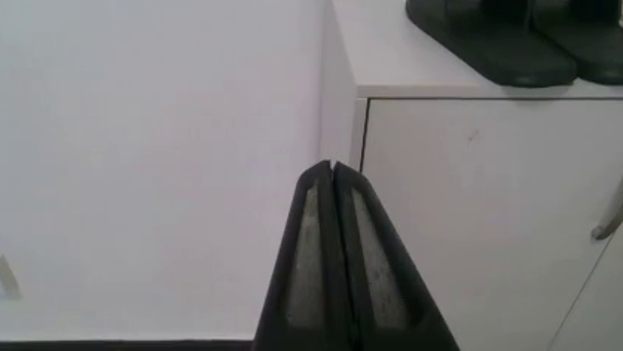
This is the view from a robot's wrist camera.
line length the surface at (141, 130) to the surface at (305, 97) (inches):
7.1
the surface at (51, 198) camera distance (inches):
22.1
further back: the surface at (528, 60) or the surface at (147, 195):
surface at (147, 195)
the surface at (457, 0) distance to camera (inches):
13.7
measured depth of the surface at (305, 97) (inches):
20.1
